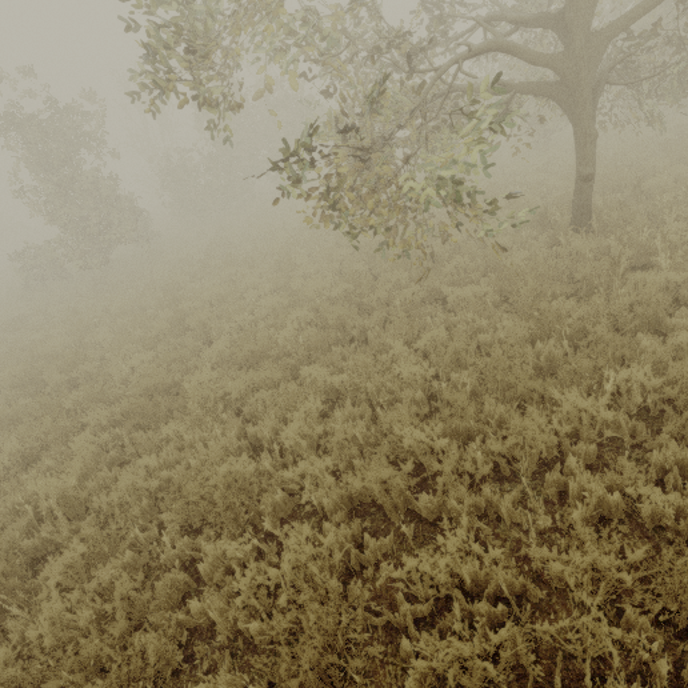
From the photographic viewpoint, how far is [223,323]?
9840mm

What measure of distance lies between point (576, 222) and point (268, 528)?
7880 mm

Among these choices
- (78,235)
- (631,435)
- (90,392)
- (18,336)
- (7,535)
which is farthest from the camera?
(78,235)

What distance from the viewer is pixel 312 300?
969 centimetres

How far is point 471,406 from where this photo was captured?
15.3ft

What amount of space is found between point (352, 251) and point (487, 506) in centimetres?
891

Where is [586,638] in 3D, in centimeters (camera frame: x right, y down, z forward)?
(168, 203, 288)

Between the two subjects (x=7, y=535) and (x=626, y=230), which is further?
(x=626, y=230)

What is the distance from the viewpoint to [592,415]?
431cm

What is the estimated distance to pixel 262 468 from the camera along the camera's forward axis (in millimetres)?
5274

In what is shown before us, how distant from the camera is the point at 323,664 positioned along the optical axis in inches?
122

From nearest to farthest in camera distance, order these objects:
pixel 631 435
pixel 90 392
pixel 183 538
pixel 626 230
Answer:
pixel 631 435 < pixel 183 538 < pixel 626 230 < pixel 90 392

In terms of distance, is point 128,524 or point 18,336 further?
point 18,336

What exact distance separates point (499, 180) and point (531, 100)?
673cm

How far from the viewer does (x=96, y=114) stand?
16275mm

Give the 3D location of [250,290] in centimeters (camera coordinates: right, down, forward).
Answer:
(-247, -145, 1154)

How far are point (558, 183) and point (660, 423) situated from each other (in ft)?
30.3

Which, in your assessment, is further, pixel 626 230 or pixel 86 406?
pixel 86 406

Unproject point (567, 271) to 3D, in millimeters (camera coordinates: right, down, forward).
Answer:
(3975, -1295, 7291)

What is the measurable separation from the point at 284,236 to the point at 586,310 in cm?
1168

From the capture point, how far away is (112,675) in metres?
3.35

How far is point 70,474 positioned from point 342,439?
3.78m

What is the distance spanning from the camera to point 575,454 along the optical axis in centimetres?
418
